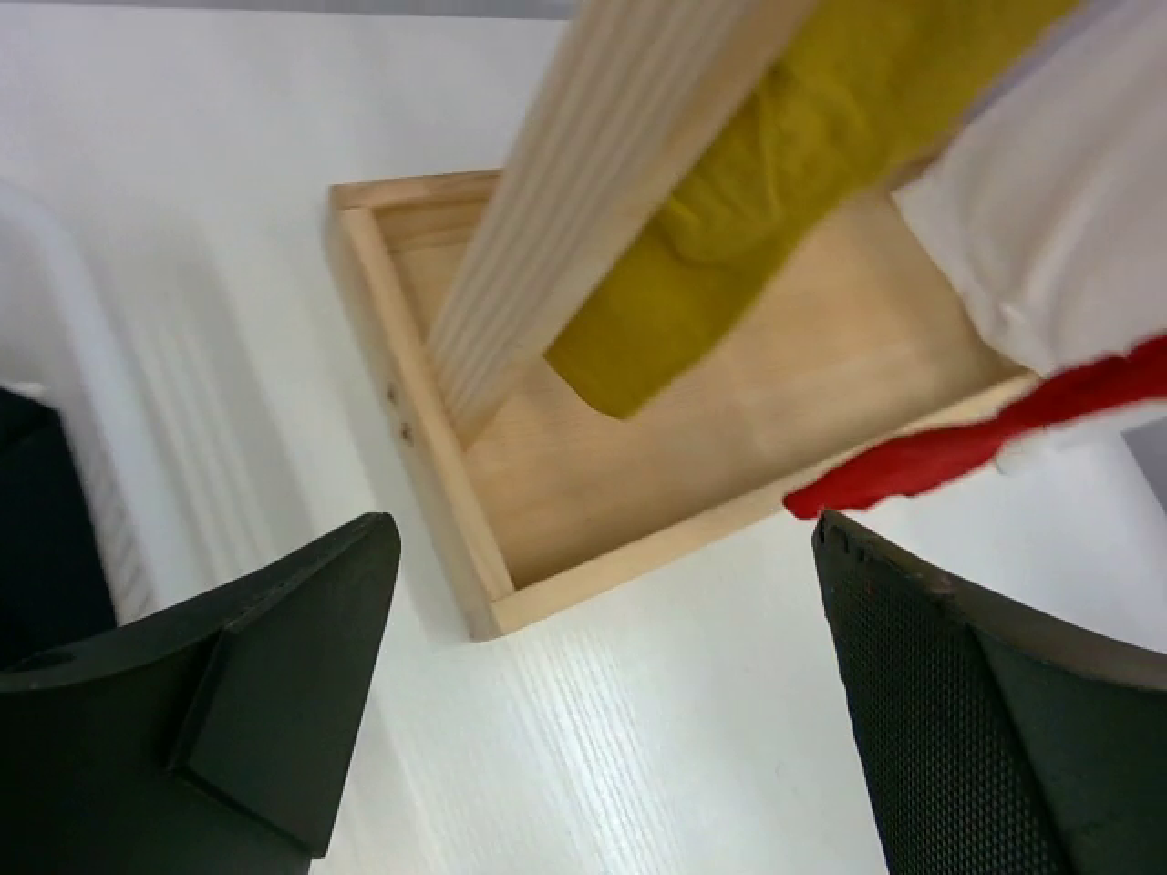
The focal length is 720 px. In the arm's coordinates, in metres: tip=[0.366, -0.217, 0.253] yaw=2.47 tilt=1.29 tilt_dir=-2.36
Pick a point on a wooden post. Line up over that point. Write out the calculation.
Wooden post: pixel (584, 201)
Spot straight below the gripper: (419, 648)
Offset right in the picture ≈ 0.000 m
Offset up in the picture ≈ 0.097 m
Picture right, in the arm's axes = (cos(yaw), sin(yaw)) = (cos(2.47), sin(2.47)) = (-0.783, 0.622)
Picture up, in the arm's axes = (-sin(yaw), cos(yaw)) = (-0.622, -0.783)
Move = offset right × picture right + offset up × picture up = 0.000 × (-0.783, 0.622) + 0.097 × (-0.622, -0.783) = (-0.060, -0.076) m
Goal = tip + move = (0.366, -0.217) + (-0.060, -0.076) = (0.306, -0.293) m
Distance to move = √((-0.060)² + (-0.076)²) = 0.097 m
Lined up before moving (within 0.02 m)? 0.097 ≥ 0.02, so no
